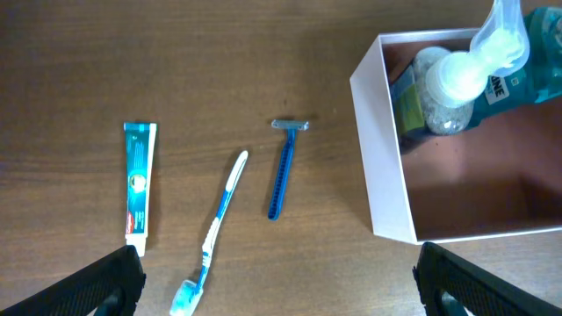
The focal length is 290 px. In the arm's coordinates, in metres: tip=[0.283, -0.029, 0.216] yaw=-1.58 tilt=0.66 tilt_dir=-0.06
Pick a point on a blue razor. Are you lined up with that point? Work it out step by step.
Blue razor: at (291, 125)
Spot straight below the gripper: (273, 229)
Error right in the picture ≈ 0.020 m
Error up in the picture ≈ 0.117 m
Picture right, in the arm's axes = (cos(yaw), sin(yaw)) = (cos(-1.58), sin(-1.58)) = (-0.009, -1.000)
Picture up, in the arm's axes = (-sin(yaw), cos(yaw)) = (1.000, -0.009)
Move = error right · picture right + error up · picture up = 0.020 · (-0.009, -1.000) + 0.117 · (1.000, -0.009) = (0.117, -0.021) m
Target = tip + move = (0.283, -0.029) + (0.117, -0.021) = (0.400, -0.050) m
Distance to move = √(0.117² + (-0.021)²) = 0.119 m
Lined up (within 0.02 m)? 0.119 ≥ 0.02, so no
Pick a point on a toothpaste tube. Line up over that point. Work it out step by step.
Toothpaste tube: at (139, 131)
Spot straight below the gripper: (273, 229)
Error right in the picture ≈ -0.152 m
Error up in the picture ≈ 0.107 m
Picture right, in the arm's axes = (cos(yaw), sin(yaw)) = (cos(-1.58), sin(-1.58)) = (-0.009, -1.000)
Picture up, in the arm's axes = (-sin(yaw), cos(yaw)) = (1.000, -0.009)
Move = error right · picture right + error up · picture up = -0.152 · (-0.009, -1.000) + 0.107 · (1.000, -0.009) = (0.108, 0.151) m
Target = tip + move = (0.283, -0.029) + (0.108, 0.151) = (0.391, 0.122) m
Distance to move = √(0.108² + 0.151²) = 0.186 m
Lined up to begin with (within 0.02 m)? 0.186 ≥ 0.02, so no
